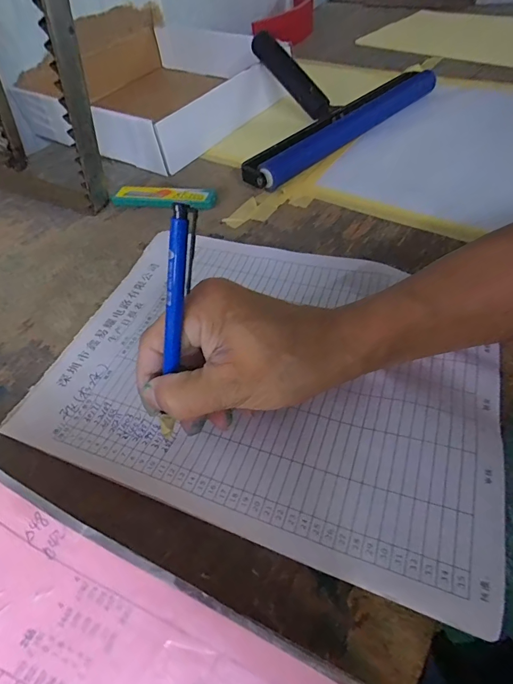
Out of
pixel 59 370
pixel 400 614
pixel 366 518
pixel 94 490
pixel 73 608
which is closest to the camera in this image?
pixel 73 608

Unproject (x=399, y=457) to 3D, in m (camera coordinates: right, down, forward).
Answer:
(0.078, 0.063, 0.211)

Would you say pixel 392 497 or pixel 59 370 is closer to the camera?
pixel 392 497

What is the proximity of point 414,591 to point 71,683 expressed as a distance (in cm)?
14.0

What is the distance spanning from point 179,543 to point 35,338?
0.198m

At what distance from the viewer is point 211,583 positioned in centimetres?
18.7

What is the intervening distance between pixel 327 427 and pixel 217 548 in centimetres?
8.9

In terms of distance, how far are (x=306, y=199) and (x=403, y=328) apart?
0.227 metres

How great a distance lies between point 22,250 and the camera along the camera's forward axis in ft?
1.235

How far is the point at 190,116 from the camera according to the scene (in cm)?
43.9

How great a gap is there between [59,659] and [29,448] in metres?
0.133

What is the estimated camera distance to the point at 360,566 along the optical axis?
0.593 ft

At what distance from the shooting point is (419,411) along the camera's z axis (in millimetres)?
225

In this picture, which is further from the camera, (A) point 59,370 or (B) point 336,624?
(A) point 59,370

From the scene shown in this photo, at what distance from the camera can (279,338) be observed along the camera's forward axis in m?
0.194

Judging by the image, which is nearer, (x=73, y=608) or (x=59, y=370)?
(x=73, y=608)

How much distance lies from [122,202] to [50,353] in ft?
0.657

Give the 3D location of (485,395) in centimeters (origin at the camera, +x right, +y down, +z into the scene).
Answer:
(13.6, 3.2, 23.0)

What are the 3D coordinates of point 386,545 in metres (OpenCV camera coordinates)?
(0.062, 0.097, 0.185)

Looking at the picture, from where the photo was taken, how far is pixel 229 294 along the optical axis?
7.92 inches

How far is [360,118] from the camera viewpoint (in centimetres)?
47.9

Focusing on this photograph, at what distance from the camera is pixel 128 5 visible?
1.910 ft

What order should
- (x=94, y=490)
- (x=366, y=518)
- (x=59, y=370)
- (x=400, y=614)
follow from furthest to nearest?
(x=59, y=370) → (x=94, y=490) → (x=366, y=518) → (x=400, y=614)
